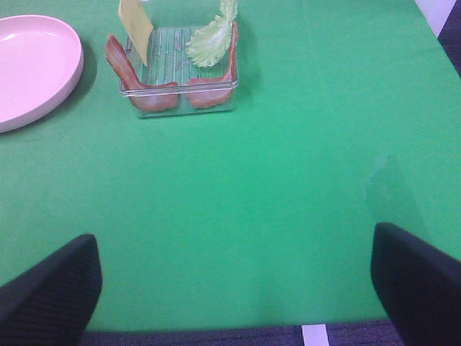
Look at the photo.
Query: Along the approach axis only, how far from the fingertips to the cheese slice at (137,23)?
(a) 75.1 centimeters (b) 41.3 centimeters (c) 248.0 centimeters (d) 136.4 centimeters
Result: b
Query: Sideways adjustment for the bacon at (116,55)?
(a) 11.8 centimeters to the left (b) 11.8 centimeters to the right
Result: a
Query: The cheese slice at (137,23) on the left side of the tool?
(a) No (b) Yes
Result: b
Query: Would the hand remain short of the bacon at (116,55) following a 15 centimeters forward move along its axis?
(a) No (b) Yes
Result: b
